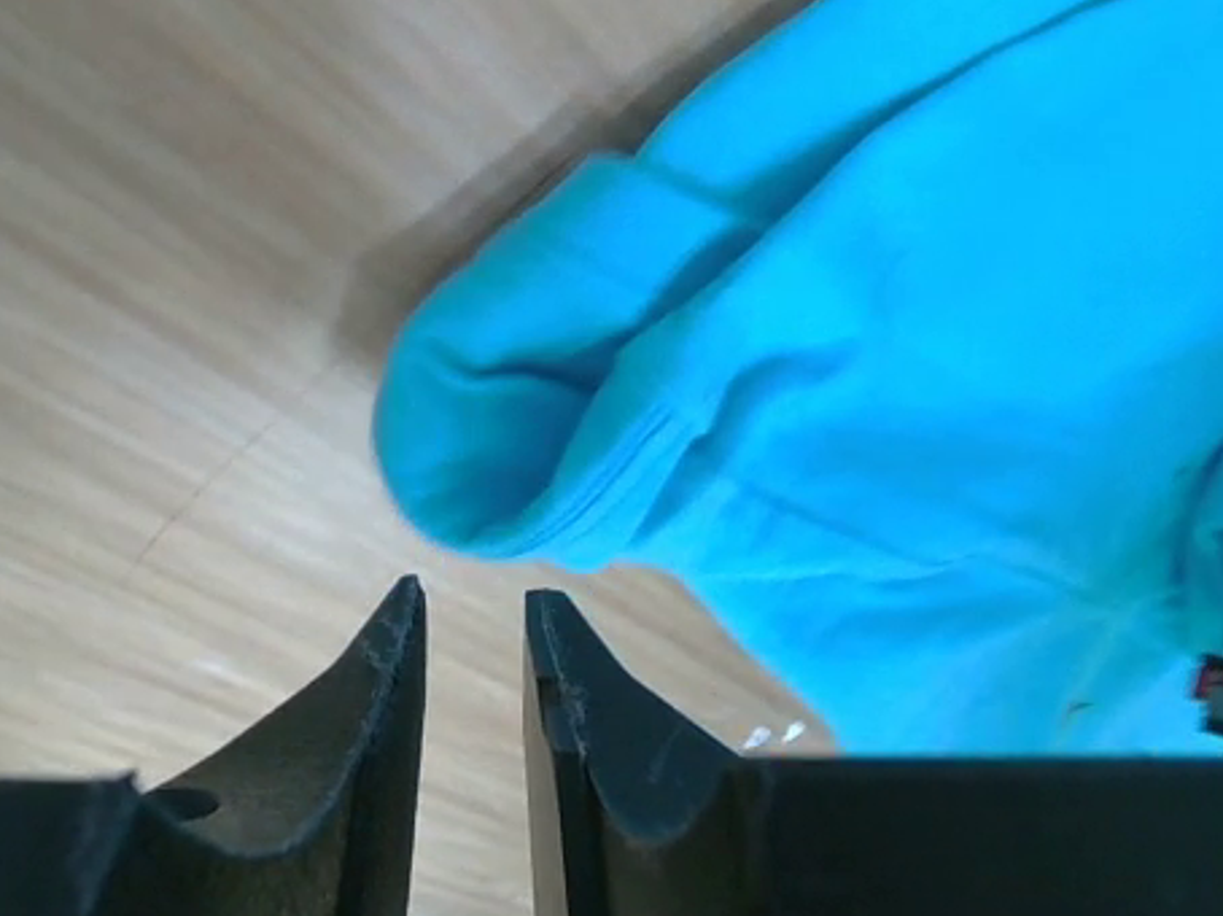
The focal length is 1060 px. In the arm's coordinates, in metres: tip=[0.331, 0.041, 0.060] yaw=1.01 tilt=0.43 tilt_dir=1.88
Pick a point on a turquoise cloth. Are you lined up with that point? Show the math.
Turquoise cloth: pixel (946, 343)
Going straight down, the gripper lands at: (426, 485)
Error right in the picture ≈ 0.105 m
Error up in the picture ≈ 0.009 m
Picture right, in the arm's axes = (cos(yaw), sin(yaw)) = (cos(1.01), sin(1.01)) = (0.532, 0.847)
Picture up, in the arm's axes = (-sin(yaw), cos(yaw)) = (-0.847, 0.532)
Move = error right · picture right + error up · picture up = 0.105 · (0.532, 0.847) + 0.009 · (-0.847, 0.532) = (0.048, 0.094) m
Goal = tip + move = (0.331, 0.041) + (0.048, 0.094) = (0.379, 0.135) m
Distance to move = √(0.048² + 0.094²) = 0.106 m
Lined up (within 0.02 m)? 0.106 ≥ 0.02, so no
